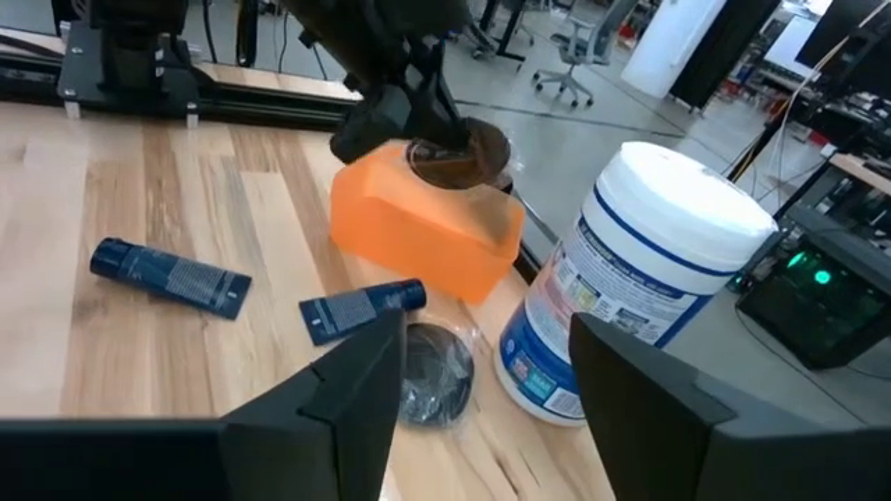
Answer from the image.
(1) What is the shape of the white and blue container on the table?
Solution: The container is cylindrical.
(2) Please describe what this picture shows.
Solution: The picture shows a wooden tabletop holding two dark blue tubes, an orange object, a round dark item in clear plastic and a white and blue container, with black robotic grippers in view and a workspace in the background.
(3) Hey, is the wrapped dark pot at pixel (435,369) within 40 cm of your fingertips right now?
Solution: Yes.
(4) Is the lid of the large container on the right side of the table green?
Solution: No, the lid of the container is white.
